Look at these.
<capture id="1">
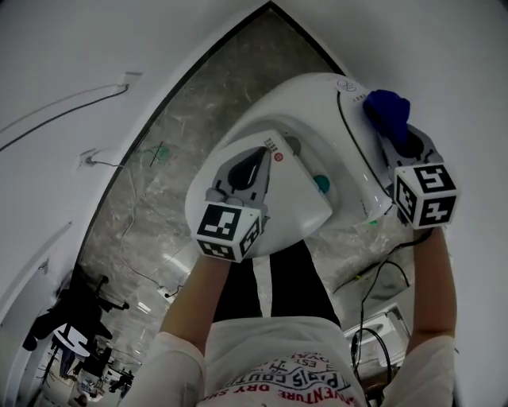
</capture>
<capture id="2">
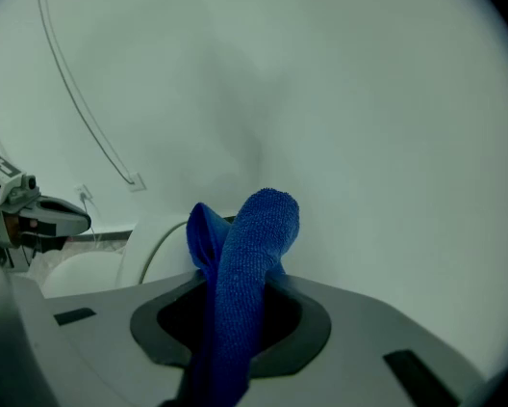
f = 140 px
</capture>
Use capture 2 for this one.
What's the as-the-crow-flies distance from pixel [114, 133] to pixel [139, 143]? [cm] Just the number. 11
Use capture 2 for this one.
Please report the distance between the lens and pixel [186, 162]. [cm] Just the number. 56
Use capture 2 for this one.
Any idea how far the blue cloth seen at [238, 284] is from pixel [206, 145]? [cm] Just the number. 57
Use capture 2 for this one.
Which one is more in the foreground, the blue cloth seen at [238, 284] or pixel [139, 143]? blue cloth seen at [238, 284]
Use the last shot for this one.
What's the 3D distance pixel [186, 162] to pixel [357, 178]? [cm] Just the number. 58
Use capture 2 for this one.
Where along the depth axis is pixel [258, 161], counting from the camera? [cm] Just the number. 65
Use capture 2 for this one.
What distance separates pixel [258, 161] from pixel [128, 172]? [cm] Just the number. 60
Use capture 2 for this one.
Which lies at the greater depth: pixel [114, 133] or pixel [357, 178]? pixel [114, 133]
